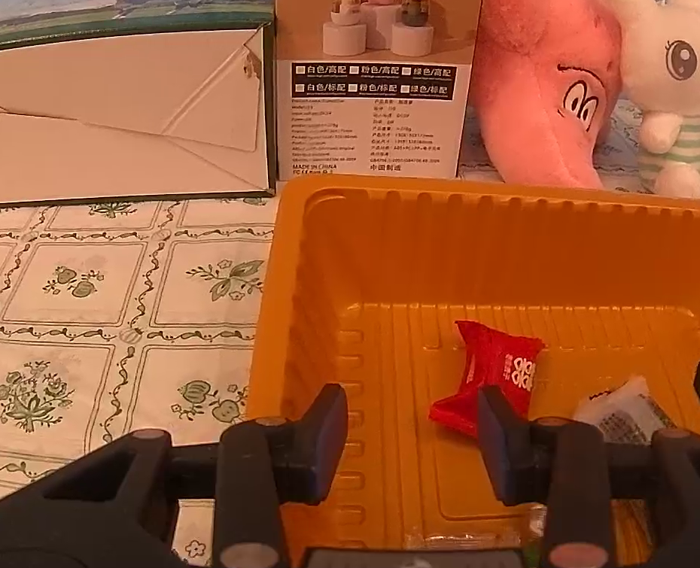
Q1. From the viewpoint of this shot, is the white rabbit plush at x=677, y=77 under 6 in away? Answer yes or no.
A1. no

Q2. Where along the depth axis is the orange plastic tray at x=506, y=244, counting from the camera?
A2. 11.2 in

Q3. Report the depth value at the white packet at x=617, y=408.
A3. 9.3 in

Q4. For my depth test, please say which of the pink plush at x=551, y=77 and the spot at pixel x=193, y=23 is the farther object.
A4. the pink plush at x=551, y=77

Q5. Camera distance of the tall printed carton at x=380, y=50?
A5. 13.6 in

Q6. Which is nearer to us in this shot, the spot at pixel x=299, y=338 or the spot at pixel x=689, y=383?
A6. the spot at pixel x=299, y=338

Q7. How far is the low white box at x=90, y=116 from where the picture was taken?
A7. 13.2 in

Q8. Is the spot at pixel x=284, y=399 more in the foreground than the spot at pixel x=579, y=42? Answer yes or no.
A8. yes

